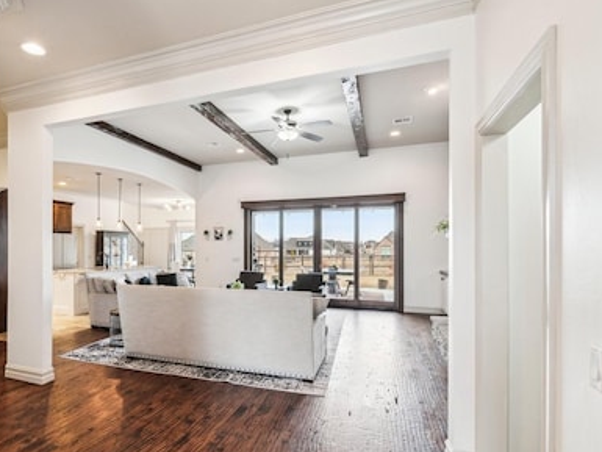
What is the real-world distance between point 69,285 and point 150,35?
18.2ft

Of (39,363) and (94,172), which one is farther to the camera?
(94,172)

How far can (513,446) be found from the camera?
2254mm

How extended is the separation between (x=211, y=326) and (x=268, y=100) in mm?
2931

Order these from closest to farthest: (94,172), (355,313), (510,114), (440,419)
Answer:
(510,114) < (440,419) < (94,172) < (355,313)

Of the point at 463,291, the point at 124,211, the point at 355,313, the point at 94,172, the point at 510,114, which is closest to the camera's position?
the point at 510,114

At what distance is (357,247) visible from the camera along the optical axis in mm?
8281

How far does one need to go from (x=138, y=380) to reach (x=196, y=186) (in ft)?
19.1

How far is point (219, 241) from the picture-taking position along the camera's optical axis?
8535 mm

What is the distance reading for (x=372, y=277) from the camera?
8218 millimetres

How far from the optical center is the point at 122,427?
8.13 ft

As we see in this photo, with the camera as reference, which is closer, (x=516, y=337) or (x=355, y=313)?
(x=516, y=337)

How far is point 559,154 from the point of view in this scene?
1.41 metres

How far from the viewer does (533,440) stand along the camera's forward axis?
7.38ft

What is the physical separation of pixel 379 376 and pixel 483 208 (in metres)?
2.38

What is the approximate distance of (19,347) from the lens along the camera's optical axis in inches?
128

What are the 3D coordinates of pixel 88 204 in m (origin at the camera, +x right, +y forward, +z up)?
(-5.68, 9.20, 0.57)

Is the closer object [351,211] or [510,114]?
[510,114]

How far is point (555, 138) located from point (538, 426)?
169 cm

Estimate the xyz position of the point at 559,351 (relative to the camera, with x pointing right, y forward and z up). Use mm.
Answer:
(819, 1359, -417)

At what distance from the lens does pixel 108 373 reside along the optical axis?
358 cm

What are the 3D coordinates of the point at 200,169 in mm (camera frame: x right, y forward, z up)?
(-2431, 8678, 1303)

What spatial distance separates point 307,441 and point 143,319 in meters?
2.40
